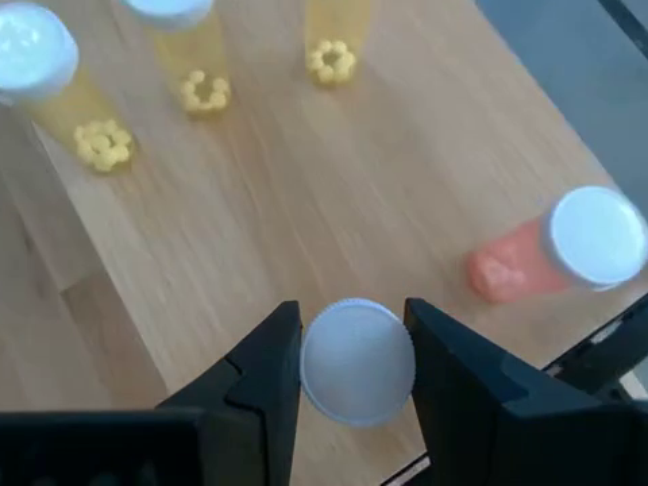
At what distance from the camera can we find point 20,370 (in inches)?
11.10

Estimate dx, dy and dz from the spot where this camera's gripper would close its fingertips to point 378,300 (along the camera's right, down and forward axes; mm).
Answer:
(13, 3, 59)

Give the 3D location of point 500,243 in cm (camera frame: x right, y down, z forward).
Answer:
(6.1, 0.0, 15.3)

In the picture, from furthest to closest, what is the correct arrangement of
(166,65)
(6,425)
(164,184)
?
(164,184), (166,65), (6,425)

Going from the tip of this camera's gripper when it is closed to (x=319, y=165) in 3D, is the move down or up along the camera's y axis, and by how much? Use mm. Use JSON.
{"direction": "up", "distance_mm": 50}

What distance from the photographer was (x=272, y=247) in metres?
0.169

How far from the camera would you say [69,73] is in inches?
4.61

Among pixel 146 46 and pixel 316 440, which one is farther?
pixel 146 46

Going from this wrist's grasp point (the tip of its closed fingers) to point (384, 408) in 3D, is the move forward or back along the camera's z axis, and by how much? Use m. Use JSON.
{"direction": "back", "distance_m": 0.019}

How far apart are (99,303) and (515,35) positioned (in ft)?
5.024

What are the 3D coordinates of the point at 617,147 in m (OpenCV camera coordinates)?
(0.895, -0.290, 1.343)

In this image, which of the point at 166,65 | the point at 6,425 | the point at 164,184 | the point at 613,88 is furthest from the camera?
the point at 613,88

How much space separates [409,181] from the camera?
18.0 cm

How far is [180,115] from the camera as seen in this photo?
7.02 inches

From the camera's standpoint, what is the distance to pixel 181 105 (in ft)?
0.581

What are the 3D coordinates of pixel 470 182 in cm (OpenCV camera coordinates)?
(6.1, -2.5, 18.2)

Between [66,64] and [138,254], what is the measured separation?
0.071 m

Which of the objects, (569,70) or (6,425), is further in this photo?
(569,70)

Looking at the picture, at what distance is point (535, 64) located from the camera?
1.394 meters

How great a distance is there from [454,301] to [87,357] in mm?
246

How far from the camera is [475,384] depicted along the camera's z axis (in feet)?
0.218

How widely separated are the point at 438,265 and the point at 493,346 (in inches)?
3.74

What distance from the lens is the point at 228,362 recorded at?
7.2 centimetres

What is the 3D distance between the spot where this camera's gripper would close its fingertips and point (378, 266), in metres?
0.064

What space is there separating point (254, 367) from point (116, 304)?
0.866 ft

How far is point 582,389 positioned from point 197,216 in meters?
0.145
